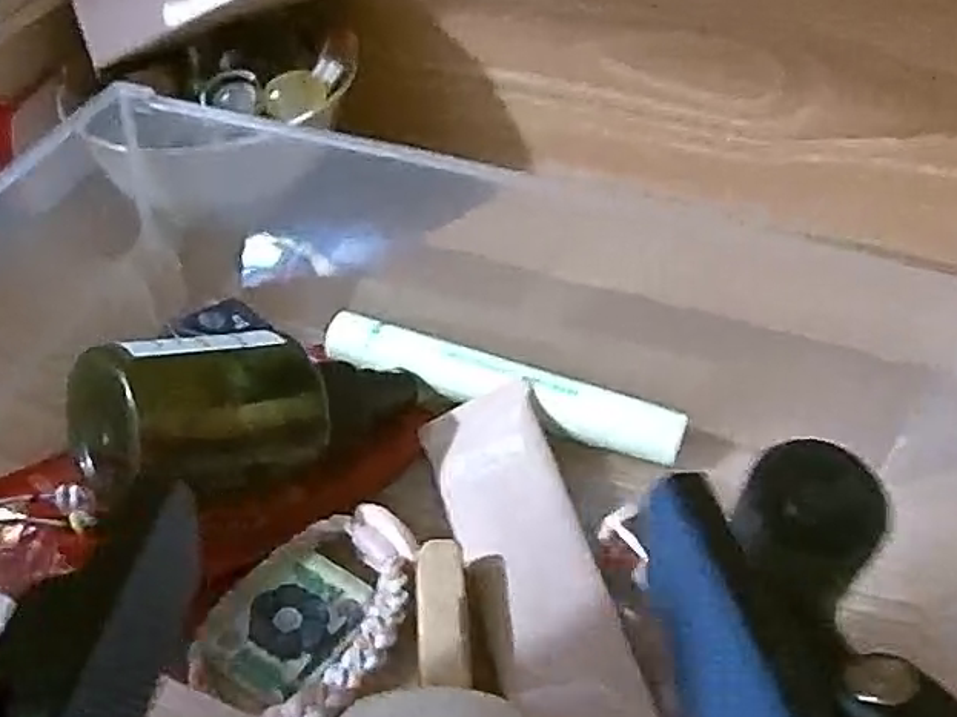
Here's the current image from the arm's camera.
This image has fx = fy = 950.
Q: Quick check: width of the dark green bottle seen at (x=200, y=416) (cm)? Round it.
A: I'd estimate 4 centimeters.
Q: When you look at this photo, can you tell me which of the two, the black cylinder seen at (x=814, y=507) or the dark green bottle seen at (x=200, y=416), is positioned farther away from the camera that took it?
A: The dark green bottle, it's more distant.
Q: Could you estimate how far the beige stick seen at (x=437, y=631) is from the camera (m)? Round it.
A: Maybe 0.19 meters.
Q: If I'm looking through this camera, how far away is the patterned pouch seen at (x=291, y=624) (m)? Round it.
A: Looks like 0.20 meters.
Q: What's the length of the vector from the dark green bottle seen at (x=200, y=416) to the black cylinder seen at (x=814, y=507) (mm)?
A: My estimate is 130 millimeters.
